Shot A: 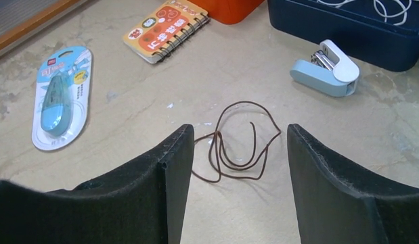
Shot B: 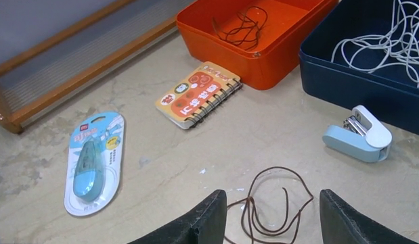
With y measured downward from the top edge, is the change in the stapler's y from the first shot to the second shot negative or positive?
positive
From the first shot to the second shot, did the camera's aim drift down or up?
up
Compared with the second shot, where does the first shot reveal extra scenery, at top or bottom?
bottom
